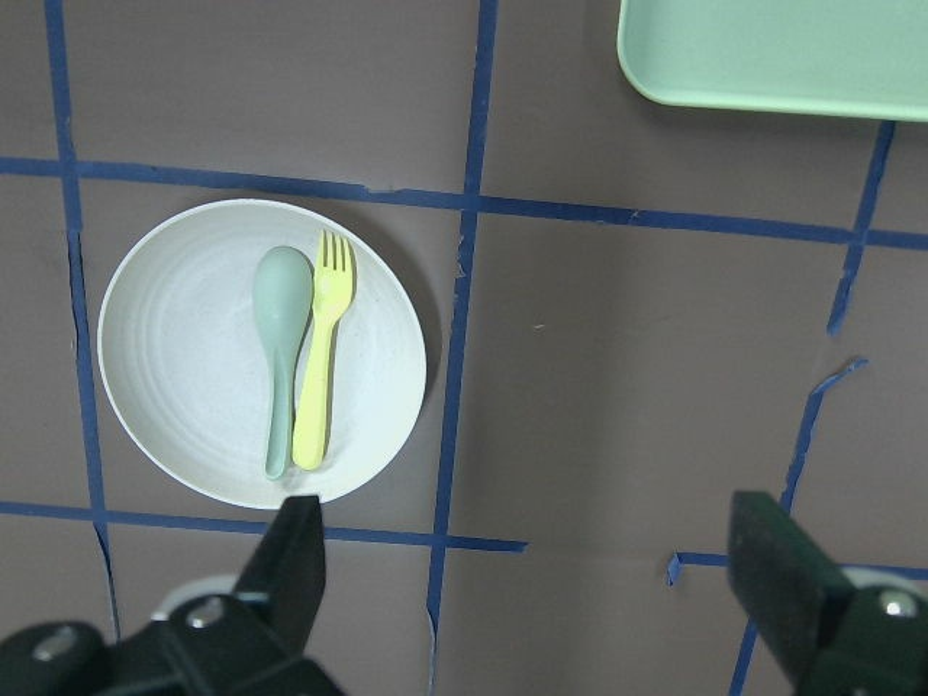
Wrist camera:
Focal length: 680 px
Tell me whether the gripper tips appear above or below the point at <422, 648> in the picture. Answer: above
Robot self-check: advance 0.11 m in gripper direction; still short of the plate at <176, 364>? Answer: yes
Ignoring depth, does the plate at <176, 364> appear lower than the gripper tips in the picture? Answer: no
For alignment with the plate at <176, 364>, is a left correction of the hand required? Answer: yes
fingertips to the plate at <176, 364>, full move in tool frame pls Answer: 0.210 m to the left, 0.031 m down, 0.271 m forward
